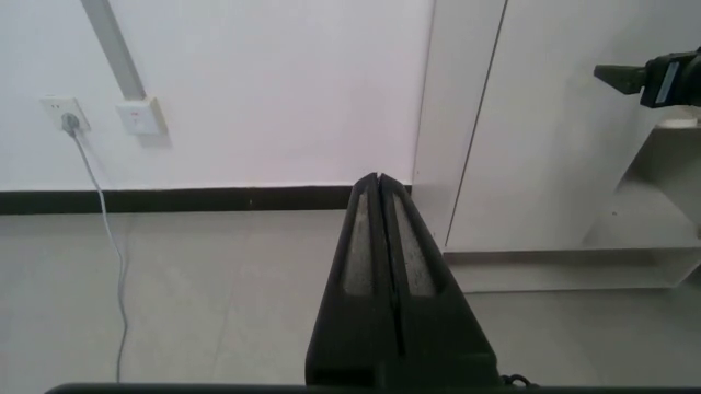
Input: How far away from the viewer does the spot at x=62, y=150 sit? In metres, please. A rough figure will do.
Output: 0.62 m, roughly.
Input: how far the cabinet at x=548, y=131 from the spot at x=674, y=227
In metres, please. A rough figure will do.
Output: I get 0.36 m.
Input: Give me the depth of the spot at x=674, y=227. In metres, please. A rough figure will do.
Output: Roughly 0.55 m from the viewpoint.
Input: I'm checking: the cabinet at x=548, y=131 further than 0.7 m from the camera?
Output: No.
Input: Find the distance between the spot at x=81, y=112 and the camera. In metres, please. A rough figure will do.
Output: The depth is 0.58 m.
Input: Which has more distance from the camera: the spot at x=271, y=67 or the spot at x=674, y=50?
Output: The spot at x=271, y=67 is further.
Input: Measure the straight-line distance from the spot at x=62, y=150 to the spot at x=138, y=286. In metres, please. A rough figure will do.
Output: Close to 0.27 m.
